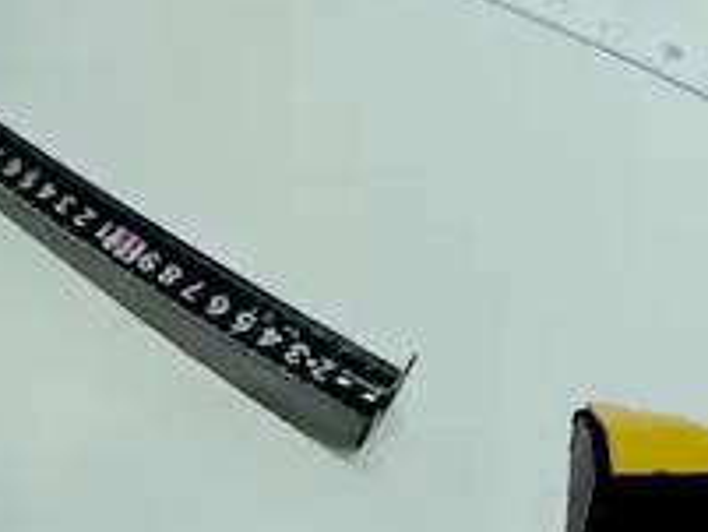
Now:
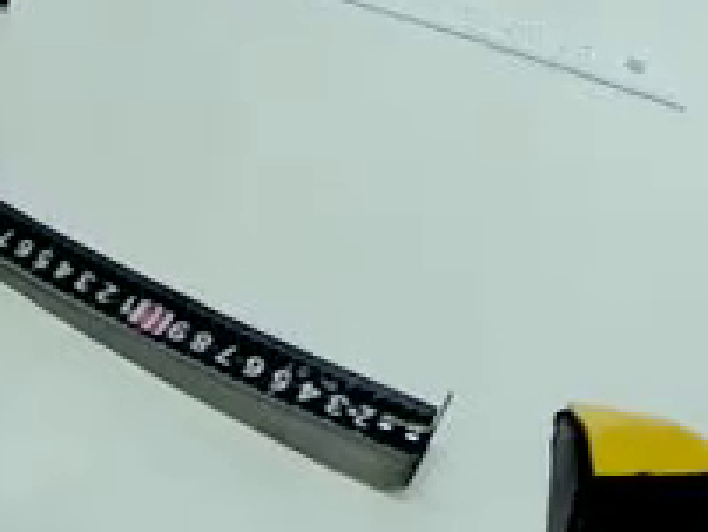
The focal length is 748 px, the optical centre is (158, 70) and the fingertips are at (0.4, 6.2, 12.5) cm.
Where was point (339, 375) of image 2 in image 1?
[304, 323]
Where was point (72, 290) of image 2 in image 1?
[52, 212]
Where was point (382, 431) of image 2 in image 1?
[339, 387]
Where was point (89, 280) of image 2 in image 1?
[70, 203]
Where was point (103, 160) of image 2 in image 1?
[110, 92]
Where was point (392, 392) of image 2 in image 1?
[356, 348]
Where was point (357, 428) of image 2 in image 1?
[314, 380]
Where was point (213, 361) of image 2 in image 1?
[178, 295]
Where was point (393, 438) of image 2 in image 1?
[349, 396]
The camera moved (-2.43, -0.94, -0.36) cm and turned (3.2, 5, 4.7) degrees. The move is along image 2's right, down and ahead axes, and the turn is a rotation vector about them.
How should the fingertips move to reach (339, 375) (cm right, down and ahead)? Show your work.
Match in image 1: (304, 323)
Lens distortion: too large to triangulate
Depth ≈ 21.6 cm
Right of the camera ≈ 5.7 cm
Down from the camera ≈ 9.6 cm
Offset = (right, down, depth) − fingertips = (5.7, 9.6, 21.6) − (0.4, 6.2, 12.5) = (5.3, 3.4, 9.1) cm
Is that point where the fingertips would close? no
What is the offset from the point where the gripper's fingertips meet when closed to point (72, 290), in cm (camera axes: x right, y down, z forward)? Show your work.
Match in image 1: (52, 212)
Lens distortion: small
Without the rotation = (52, 212) rotated by (-3.2, -5, -4.7) degrees = (-3, 270)
Disparity in x = -3 − 72 = -75 px
Pixels from centre = -3 − 158 = -161 px
Depth = (focal length × move right − pixels from centre × move ahead) / disparity = (748 × (-2.43) − (-161) × (-0.36)) / (-75) = (-1817.64 − 57.96) / (-75) = -1875.6 / (-75) = 25.0 cm
Right of the camera ≈ -3.0 cm
Down from the camera ≈ 7.7 cm
Offset = (right, down, depth) − fingertips = (-3.0, 7.7, 25.0) − (0.4, 6.2, 12.5) = (-3.4, 1.5, 12.5) cm
Is that point where the fingertips would close? no
